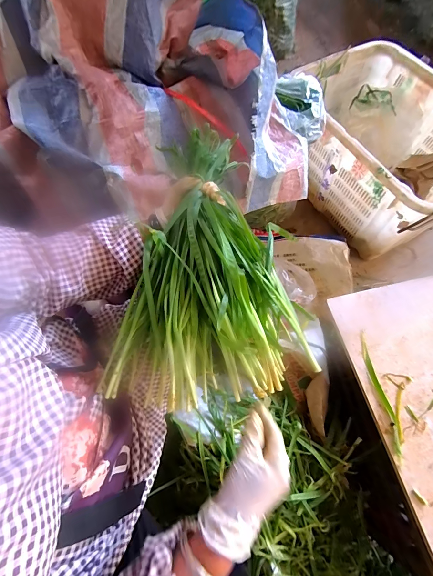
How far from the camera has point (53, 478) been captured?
0.25m

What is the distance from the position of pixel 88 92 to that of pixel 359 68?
1.06 meters

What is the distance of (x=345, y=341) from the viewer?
618 mm

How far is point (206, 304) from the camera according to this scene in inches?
14.09

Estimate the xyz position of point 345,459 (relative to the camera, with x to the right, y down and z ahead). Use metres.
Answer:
(0.271, 0.361, 0.587)

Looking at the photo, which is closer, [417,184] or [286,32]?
[417,184]

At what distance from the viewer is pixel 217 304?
34.9 centimetres

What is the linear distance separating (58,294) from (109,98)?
18.23 inches

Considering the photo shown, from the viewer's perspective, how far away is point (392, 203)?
80.2 centimetres

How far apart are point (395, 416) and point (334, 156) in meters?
0.78

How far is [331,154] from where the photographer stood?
919 mm

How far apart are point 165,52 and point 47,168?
0.42 metres

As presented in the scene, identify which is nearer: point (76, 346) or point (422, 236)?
point (76, 346)

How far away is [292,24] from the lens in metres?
1.41

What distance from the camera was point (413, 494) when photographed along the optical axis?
0.50m

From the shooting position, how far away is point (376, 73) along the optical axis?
1.09 m

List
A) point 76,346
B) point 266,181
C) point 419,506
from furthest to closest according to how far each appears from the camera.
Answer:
point 266,181, point 419,506, point 76,346

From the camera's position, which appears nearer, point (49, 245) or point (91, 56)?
point (49, 245)

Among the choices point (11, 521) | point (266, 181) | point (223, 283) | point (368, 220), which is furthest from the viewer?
point (368, 220)

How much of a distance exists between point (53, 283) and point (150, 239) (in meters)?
0.14

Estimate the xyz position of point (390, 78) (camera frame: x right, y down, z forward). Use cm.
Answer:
(66.4, -80.3, 106.7)

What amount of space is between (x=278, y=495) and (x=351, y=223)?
3.075 ft

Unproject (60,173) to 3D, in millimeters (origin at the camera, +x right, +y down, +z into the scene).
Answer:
(-352, -259, 629)
